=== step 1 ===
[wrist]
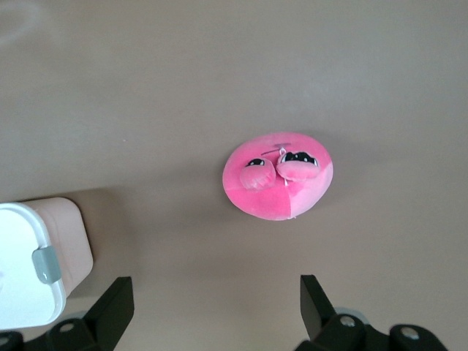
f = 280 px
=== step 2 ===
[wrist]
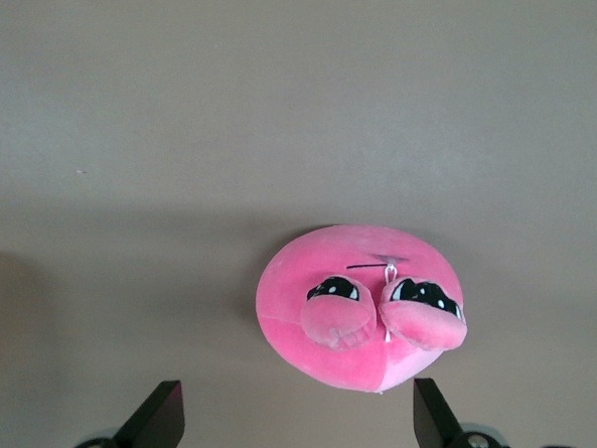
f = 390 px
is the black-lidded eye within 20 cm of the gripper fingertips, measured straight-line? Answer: yes
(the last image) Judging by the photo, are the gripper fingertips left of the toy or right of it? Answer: left
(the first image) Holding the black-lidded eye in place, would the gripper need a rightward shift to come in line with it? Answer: yes
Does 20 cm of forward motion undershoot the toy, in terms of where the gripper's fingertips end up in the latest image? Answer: no
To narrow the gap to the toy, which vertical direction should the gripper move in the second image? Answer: up
